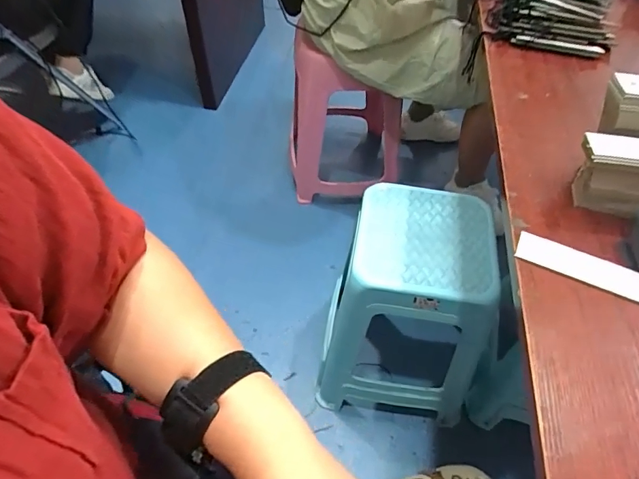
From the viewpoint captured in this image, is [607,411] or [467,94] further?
[467,94]

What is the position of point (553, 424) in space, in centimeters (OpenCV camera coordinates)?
(15.0, 11.9, 26.5)

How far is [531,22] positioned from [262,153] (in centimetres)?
112.2

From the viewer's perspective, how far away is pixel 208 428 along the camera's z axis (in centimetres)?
29.1

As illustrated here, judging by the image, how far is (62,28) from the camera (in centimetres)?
134.3

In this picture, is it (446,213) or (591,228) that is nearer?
(591,228)

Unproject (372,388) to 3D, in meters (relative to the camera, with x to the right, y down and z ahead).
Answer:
(0.114, 0.309, 0.891)

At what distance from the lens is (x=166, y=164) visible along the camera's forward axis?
5.484ft

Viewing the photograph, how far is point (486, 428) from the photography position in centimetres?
97.0

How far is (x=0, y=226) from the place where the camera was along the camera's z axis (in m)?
0.207

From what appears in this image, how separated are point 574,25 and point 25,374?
0.753 m

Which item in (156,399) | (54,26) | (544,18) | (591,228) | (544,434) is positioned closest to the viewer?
(544,434)

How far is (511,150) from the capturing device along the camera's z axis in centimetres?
46.5

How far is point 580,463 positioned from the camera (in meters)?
0.252

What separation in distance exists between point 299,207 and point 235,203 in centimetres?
28.4

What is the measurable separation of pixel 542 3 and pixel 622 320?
1.769 feet

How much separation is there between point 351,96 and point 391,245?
97.8 cm

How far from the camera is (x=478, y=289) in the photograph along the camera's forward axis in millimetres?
666

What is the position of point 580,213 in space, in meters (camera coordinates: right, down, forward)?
(0.254, -0.025, 0.395)

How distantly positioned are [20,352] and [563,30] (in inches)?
28.88

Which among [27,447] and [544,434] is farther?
[544,434]

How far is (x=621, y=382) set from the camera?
28.6 cm

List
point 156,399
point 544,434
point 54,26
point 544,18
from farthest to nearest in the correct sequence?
point 54,26
point 544,18
point 156,399
point 544,434
